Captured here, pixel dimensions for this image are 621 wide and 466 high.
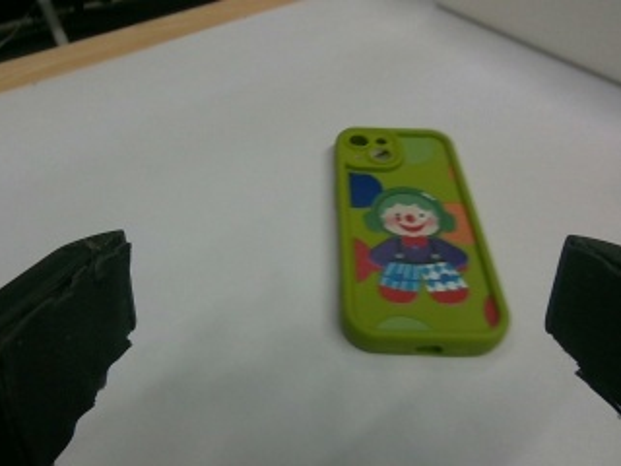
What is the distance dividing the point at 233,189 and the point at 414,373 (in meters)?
0.146

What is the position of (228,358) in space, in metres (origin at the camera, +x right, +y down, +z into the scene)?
(-0.037, 0.056, 0.186)

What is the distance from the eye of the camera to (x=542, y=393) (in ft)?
0.590

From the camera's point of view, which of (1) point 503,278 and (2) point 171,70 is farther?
(2) point 171,70

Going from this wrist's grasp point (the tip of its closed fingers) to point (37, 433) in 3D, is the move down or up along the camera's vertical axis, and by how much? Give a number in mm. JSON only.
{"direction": "down", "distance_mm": 21}

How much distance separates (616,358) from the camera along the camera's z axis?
74mm

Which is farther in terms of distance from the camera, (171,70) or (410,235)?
(171,70)

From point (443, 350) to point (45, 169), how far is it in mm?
257

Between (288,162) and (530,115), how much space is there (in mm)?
184

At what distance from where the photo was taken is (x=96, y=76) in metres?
0.336

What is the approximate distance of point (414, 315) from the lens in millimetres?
190

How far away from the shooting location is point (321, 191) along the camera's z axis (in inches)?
10.04

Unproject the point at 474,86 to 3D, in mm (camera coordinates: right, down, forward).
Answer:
(129, -116, 335)

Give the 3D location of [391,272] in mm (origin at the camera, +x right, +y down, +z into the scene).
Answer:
(39, 19, 205)

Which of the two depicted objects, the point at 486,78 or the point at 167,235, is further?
the point at 486,78

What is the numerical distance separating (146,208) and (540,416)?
221 mm

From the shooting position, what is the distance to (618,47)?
0.323 meters

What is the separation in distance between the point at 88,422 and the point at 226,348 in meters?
0.061

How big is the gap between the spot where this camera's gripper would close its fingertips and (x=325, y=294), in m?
0.098

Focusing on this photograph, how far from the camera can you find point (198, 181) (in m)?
0.259

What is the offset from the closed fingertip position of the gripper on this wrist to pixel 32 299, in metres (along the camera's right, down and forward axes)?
(-0.047, 0.002, -0.054)

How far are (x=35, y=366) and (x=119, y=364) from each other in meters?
0.138

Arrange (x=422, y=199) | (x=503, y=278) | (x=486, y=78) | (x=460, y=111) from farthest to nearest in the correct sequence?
(x=486, y=78) → (x=460, y=111) → (x=422, y=199) → (x=503, y=278)

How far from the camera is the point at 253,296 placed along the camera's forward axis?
0.207m

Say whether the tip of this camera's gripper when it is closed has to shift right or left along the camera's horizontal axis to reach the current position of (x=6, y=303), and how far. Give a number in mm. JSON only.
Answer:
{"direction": "left", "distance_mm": 50}

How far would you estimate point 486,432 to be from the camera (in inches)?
6.65

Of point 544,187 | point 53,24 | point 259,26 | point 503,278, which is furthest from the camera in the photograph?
point 53,24
